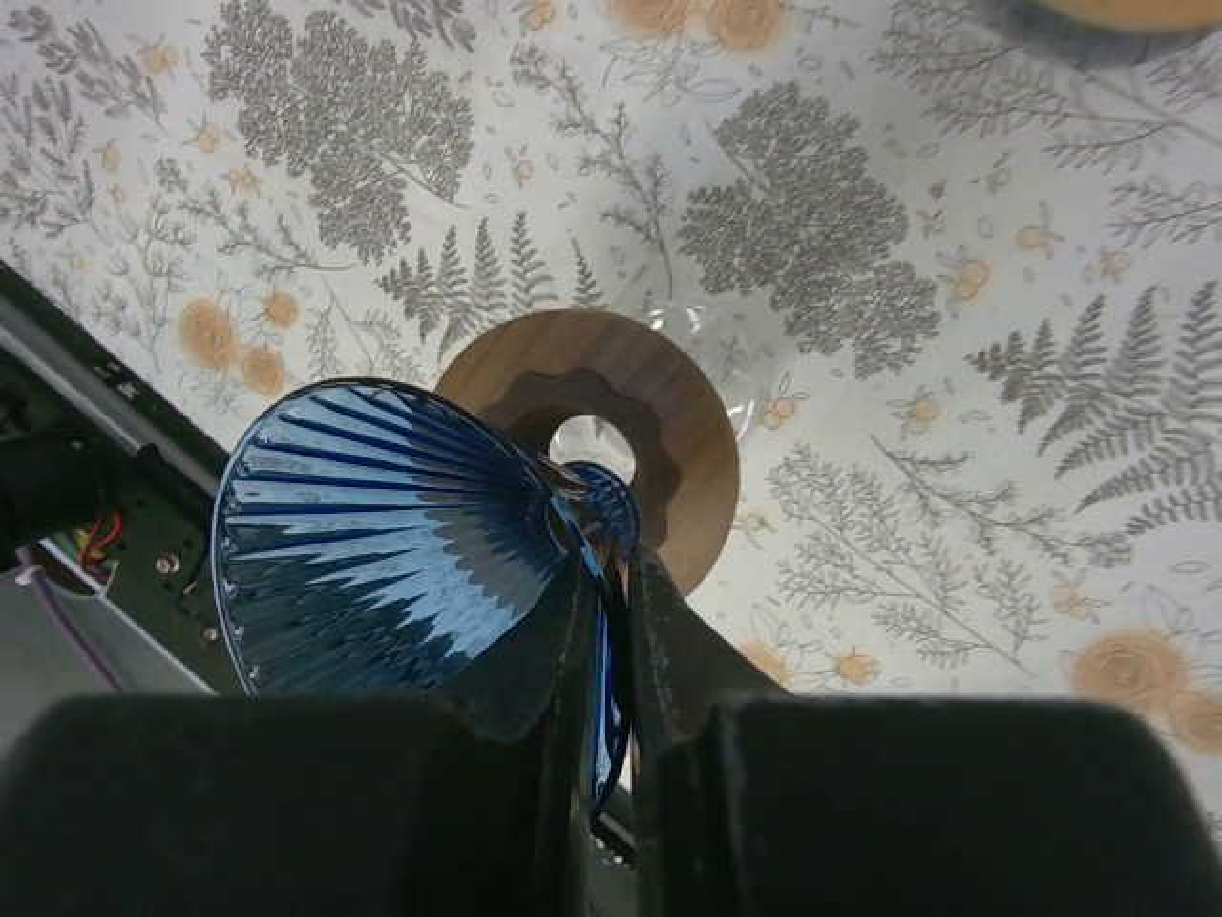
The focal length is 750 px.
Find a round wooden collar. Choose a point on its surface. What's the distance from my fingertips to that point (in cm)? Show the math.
Where the fingertips would meet: at (609, 564), depth ~ 14.9 cm
Round wooden collar: at (541, 371), depth ~ 21.7 cm
Ahead = object depth - fingertip depth = 21.7 - 14.9 = 6.8 cm
Right of the fingertips ~ -2.1 cm
Down from the fingertips ~ -4.7 cm
Straight-line distance = sqrt(ahead**2 + right**2 + down**2) = sqrt(6.8**2 + (-2.1)**2 + (-4.7)**2) = 8.5 cm
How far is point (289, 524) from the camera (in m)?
0.158
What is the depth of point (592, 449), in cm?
37.7
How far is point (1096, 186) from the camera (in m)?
0.286
